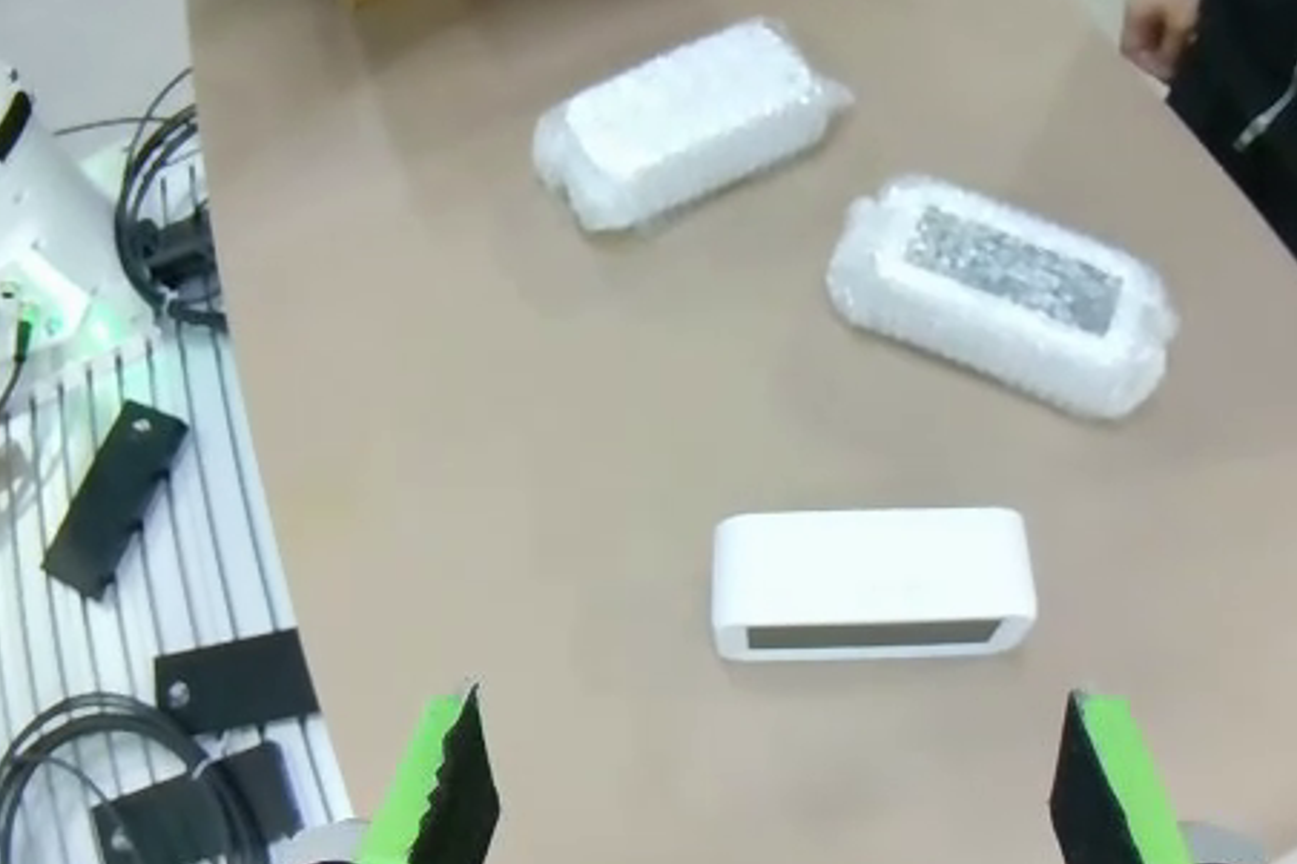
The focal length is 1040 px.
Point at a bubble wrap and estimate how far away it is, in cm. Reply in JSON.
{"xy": [956, 274], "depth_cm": 50.5}
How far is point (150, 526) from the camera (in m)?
0.682
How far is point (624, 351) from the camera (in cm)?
55.5
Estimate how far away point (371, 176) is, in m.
0.624
